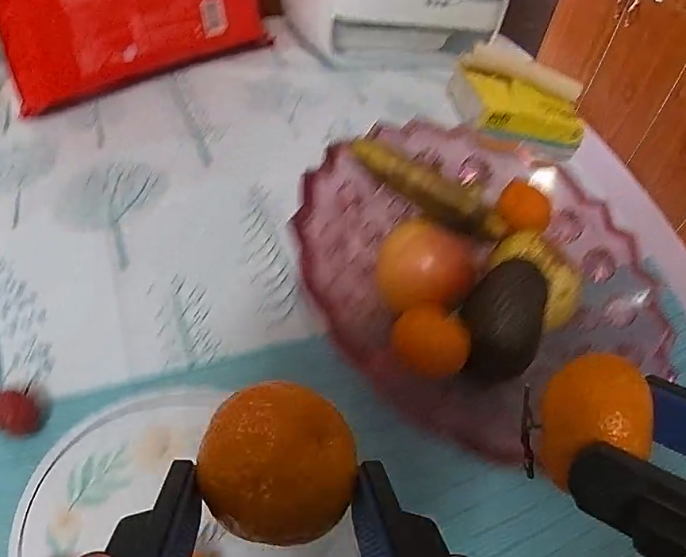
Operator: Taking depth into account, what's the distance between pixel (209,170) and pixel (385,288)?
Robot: Approx. 19.0 cm.
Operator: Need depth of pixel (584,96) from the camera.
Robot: Approx. 186.0 cm.
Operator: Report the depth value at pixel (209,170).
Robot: Approx. 39.0 cm.
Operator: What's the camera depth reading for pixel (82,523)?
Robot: Approx. 20.9 cm.
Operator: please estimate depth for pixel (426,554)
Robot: Approx. 7.8 cm.
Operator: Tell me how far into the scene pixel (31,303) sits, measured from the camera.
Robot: Approx. 28.5 cm.
